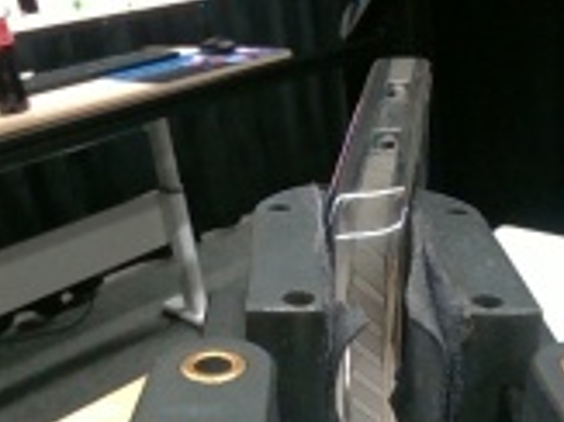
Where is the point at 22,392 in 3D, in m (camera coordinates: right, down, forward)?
(-0.644, 0.454, 1.849)

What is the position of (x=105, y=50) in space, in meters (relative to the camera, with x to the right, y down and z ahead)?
(-0.472, -0.428, 2.082)

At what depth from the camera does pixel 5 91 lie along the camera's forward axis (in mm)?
1347

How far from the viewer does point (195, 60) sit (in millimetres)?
1641

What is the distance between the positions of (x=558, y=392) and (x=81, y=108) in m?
1.305

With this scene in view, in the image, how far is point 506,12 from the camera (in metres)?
1.414

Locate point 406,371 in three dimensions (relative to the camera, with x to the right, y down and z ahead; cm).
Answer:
(1.6, 2.1, 9.4)

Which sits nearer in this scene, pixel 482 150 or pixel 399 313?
pixel 399 313

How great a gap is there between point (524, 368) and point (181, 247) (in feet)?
6.261

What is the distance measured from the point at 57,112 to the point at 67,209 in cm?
89.1

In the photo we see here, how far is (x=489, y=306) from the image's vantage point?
3.29 inches

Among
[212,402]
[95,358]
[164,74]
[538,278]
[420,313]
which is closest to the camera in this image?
[212,402]

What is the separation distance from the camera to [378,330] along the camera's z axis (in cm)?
9.7

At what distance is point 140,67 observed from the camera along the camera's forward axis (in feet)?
5.491

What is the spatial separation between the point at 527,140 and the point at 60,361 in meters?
1.293

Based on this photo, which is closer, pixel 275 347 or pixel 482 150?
pixel 275 347

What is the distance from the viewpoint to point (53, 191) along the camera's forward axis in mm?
2122

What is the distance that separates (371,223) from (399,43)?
1531mm

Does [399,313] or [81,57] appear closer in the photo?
[399,313]

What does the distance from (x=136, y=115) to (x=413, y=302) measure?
49.27 inches

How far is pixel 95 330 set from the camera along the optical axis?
2.117m

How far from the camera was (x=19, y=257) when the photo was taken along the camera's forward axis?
70.24 inches

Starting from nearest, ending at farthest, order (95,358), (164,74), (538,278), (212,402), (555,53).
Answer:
(212,402), (538,278), (555,53), (164,74), (95,358)
